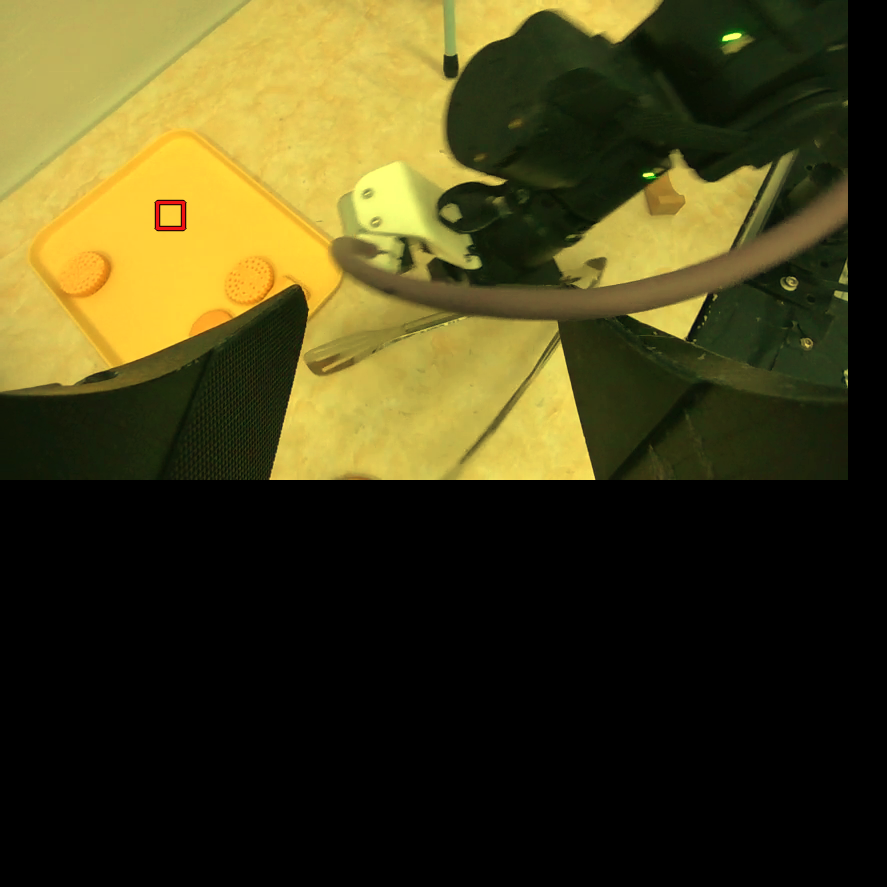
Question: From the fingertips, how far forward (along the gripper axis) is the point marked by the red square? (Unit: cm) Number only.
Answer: 24.7

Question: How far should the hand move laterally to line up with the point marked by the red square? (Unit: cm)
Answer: 29.1 left

